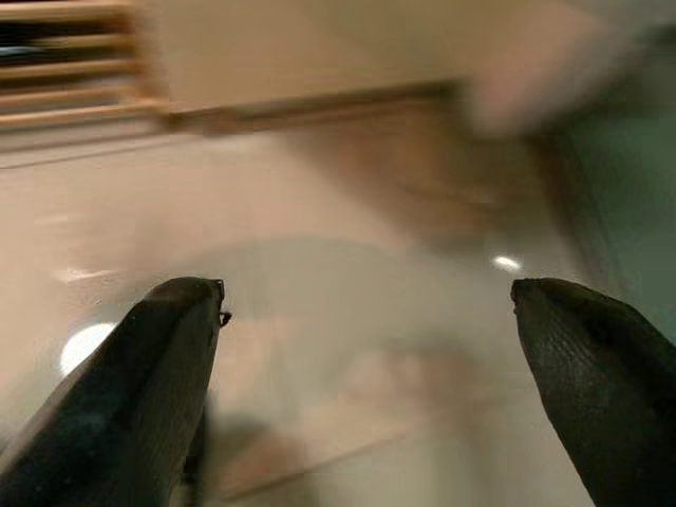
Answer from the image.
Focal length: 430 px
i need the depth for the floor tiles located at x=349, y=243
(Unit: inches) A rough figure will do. 32 in
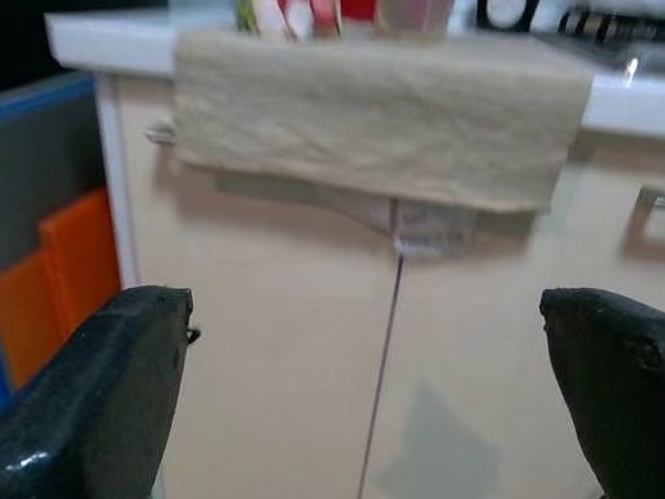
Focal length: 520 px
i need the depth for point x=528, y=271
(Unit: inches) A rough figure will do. 18 in
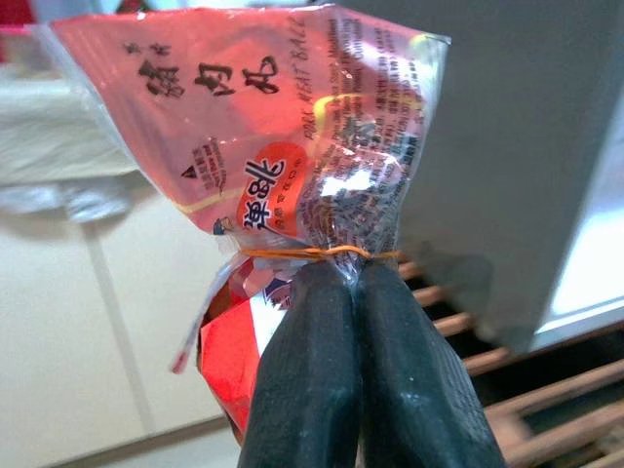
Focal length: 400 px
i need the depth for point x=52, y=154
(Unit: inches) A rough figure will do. 20 in
